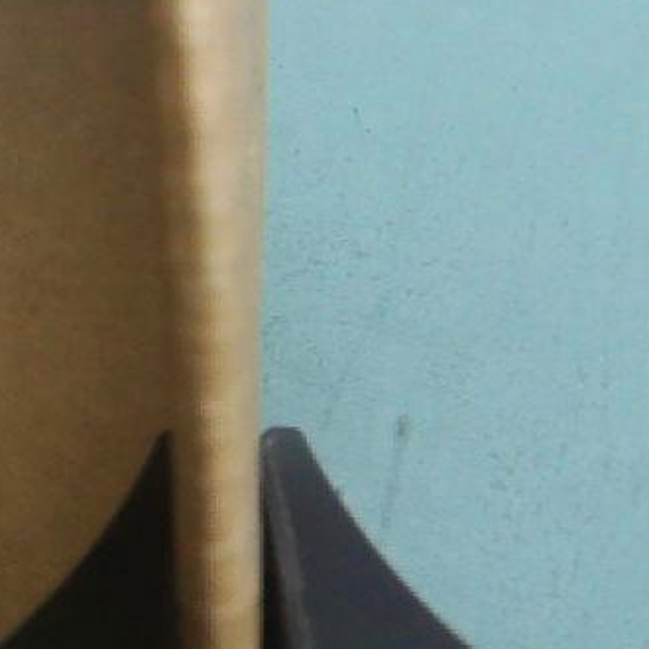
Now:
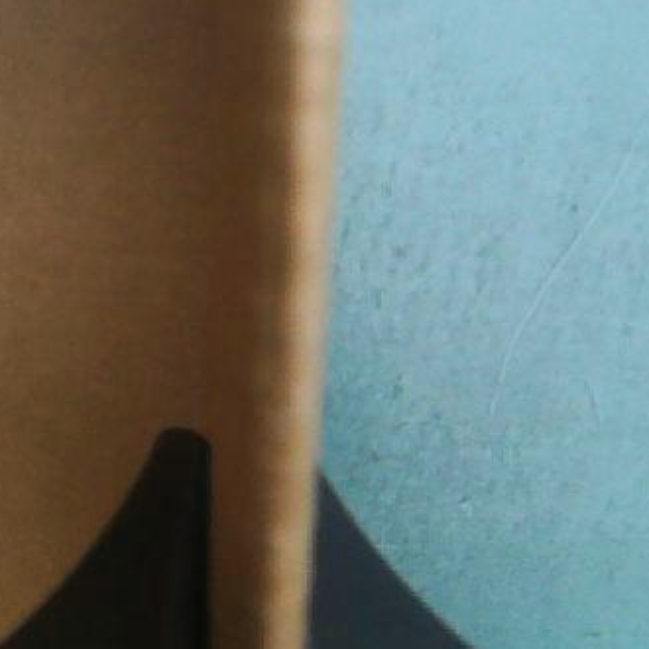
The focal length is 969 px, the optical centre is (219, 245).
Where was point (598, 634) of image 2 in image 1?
hidden
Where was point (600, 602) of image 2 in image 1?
hidden
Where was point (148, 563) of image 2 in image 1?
on the gripper
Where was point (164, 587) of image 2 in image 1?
on the gripper
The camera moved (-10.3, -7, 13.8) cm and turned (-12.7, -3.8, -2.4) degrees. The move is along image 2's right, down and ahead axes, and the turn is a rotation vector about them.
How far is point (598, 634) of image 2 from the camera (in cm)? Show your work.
Match in image 1: hidden, so can't triangulate
Depth ≈ 26.8 cm
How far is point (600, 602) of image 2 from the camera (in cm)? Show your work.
Match in image 1: hidden, so can't triangulate
Depth ≈ 26.8 cm
